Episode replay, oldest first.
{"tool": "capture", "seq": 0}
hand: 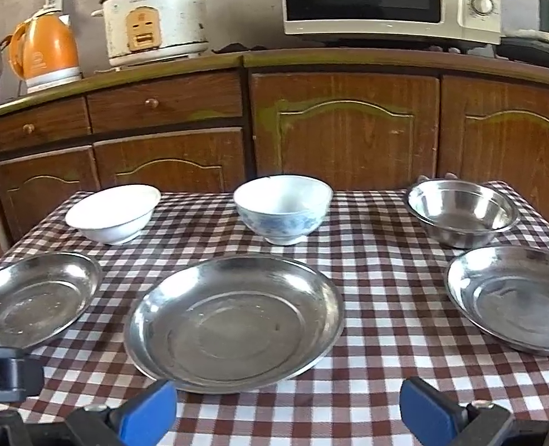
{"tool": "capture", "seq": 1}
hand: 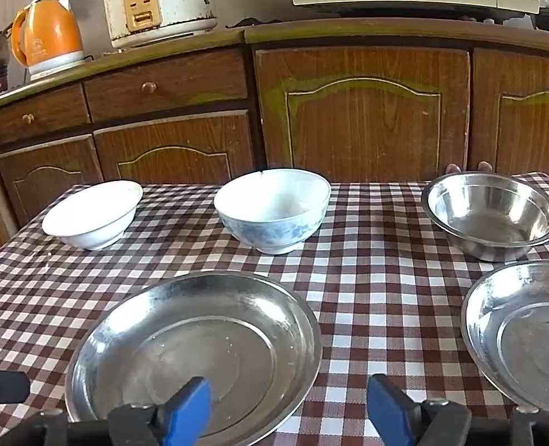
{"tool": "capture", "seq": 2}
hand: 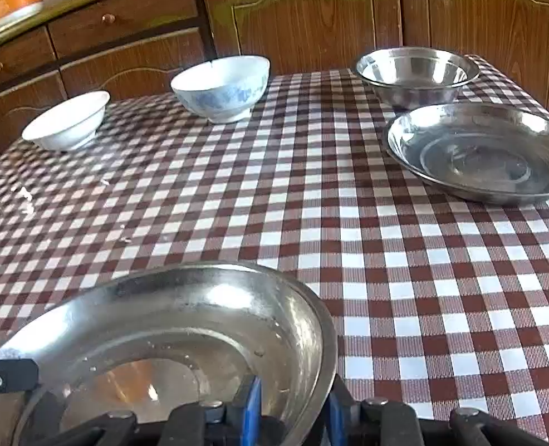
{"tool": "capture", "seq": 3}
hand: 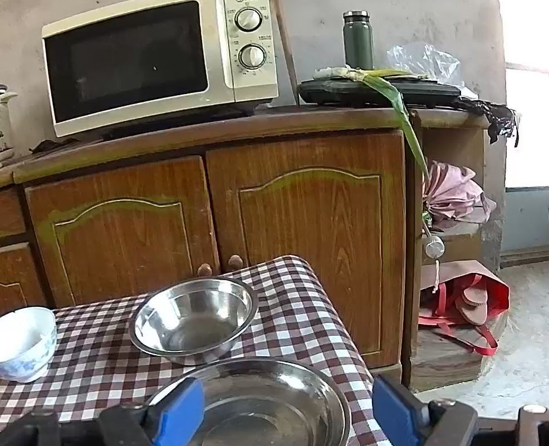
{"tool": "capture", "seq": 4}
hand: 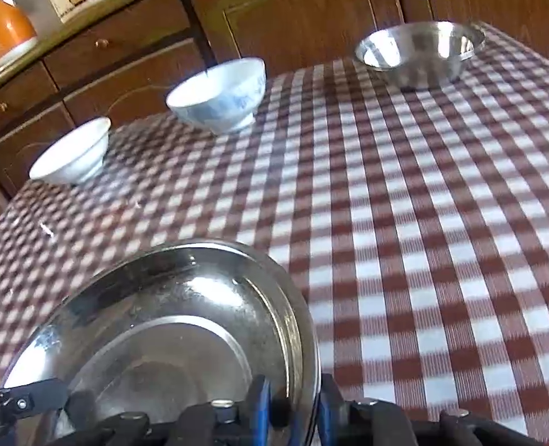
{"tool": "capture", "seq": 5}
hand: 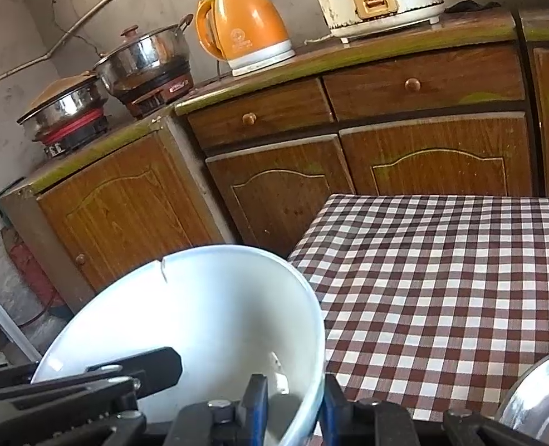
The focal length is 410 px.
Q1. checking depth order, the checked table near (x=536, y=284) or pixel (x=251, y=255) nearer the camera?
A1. pixel (x=251, y=255)

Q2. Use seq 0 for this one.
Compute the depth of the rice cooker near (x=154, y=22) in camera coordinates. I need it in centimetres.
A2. 88.1

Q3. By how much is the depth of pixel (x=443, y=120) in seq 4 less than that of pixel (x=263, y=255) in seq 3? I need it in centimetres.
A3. 40.8

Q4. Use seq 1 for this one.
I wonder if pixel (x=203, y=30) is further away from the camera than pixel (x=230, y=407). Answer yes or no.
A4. Yes

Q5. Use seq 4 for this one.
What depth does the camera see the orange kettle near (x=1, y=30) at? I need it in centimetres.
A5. 87.4

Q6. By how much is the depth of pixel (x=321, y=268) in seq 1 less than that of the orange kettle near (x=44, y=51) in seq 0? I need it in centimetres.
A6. 50.4

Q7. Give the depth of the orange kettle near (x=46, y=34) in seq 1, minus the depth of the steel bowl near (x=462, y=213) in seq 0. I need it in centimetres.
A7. 30.6

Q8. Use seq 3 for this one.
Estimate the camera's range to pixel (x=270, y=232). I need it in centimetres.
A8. 77.7

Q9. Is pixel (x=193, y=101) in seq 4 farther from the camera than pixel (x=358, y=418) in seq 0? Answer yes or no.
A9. Yes

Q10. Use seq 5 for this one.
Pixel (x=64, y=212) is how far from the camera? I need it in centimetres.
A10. 98.0

